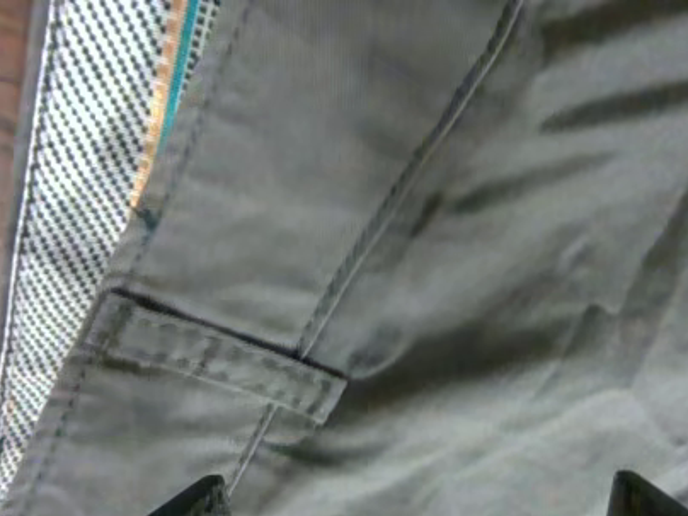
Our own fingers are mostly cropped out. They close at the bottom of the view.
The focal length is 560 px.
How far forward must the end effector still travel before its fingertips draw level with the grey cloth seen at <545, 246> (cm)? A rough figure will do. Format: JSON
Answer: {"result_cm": 5}
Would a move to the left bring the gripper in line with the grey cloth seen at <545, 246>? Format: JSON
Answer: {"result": false}
